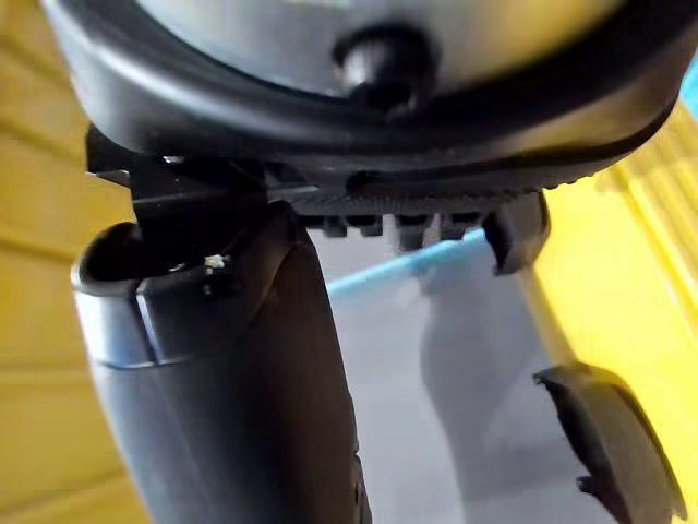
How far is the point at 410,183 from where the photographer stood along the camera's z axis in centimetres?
6.8

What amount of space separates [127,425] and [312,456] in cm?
4.1

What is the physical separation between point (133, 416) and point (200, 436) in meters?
0.013

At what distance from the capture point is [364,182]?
68mm

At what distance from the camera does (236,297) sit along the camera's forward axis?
0.060m

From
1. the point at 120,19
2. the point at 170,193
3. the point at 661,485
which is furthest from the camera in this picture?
the point at 661,485

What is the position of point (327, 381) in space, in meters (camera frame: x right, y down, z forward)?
(-0.008, 0.031, 0.090)

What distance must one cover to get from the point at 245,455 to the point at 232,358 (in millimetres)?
22

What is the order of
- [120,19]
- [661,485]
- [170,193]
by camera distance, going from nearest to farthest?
1. [120,19]
2. [170,193]
3. [661,485]

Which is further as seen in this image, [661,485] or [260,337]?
[661,485]

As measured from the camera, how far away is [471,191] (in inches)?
2.79

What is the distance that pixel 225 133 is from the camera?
53mm

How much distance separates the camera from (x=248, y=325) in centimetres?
6.3

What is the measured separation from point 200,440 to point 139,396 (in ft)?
0.047

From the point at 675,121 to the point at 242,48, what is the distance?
0.198 metres

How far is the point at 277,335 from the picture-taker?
70mm

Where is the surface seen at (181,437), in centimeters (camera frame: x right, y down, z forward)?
(-3.4, 3.3, 6.5)

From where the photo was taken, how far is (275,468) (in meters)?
0.072

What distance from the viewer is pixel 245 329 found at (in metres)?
0.063

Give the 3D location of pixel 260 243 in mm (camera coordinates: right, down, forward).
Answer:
(-19, -5, 65)

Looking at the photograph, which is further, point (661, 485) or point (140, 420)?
point (661, 485)

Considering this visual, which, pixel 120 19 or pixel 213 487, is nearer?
pixel 120 19
